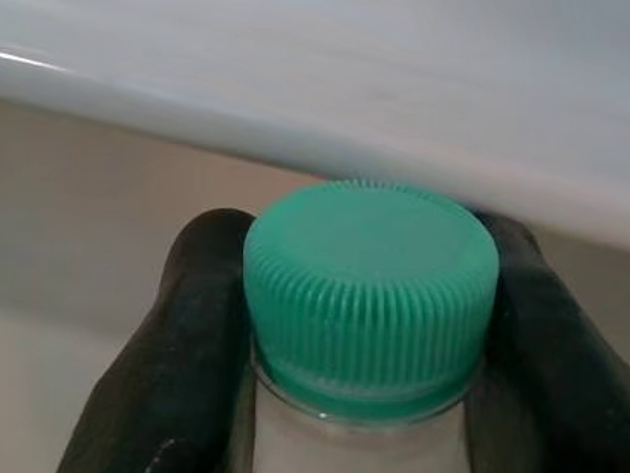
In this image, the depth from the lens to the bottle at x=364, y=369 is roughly 66 mm.
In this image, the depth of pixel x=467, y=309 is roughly 67 mm.
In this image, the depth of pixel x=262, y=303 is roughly 69 mm.
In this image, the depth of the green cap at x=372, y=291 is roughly 65 mm.
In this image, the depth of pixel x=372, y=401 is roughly 69 mm.
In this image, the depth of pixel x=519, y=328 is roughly 67 mm.
